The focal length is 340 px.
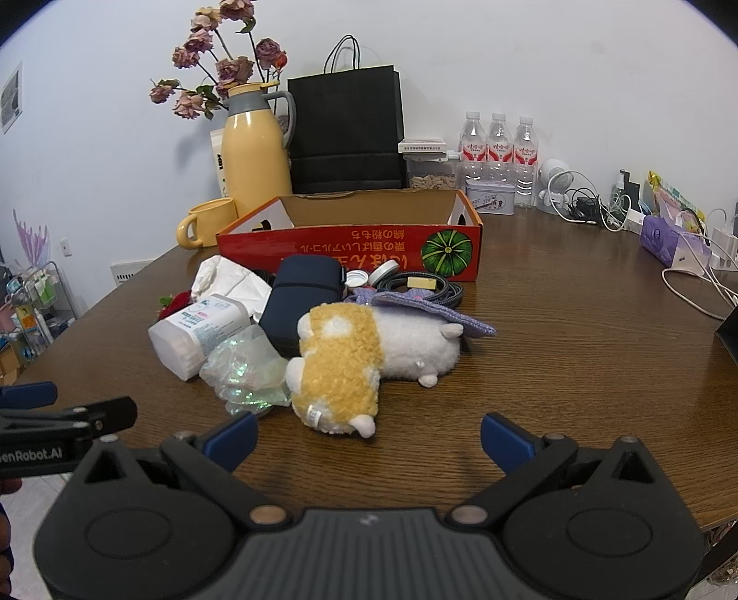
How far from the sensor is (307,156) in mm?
712

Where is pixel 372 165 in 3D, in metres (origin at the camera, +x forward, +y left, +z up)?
(0.689, -0.005, 0.367)

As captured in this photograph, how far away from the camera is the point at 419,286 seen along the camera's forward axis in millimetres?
375

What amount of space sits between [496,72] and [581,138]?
265 mm

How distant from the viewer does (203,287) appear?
36.8 cm

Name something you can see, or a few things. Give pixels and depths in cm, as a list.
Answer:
- plush toy [350, 364]: 21.0 cm
- crumpled shiny plastic bag [246, 370]: 21.6 cm
- dark blue pouch [302, 299]: 31.3 cm
- purple cloth [425, 306]: 24.4 cm

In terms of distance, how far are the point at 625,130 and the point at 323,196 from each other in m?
0.79

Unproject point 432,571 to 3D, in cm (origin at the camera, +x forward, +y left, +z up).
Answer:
(4.2, -0.9, -3.6)

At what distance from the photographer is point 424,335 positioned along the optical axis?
0.798 ft

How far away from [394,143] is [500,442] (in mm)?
696

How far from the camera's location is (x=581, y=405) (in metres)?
0.23

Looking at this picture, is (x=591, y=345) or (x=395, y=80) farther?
(x=395, y=80)

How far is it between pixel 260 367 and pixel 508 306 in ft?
0.86

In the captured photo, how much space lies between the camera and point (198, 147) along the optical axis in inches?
32.89

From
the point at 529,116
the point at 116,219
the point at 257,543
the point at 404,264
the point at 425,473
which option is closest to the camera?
the point at 257,543

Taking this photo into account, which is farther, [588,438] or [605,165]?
[605,165]

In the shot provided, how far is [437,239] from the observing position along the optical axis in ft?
1.22

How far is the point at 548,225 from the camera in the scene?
23.99 inches
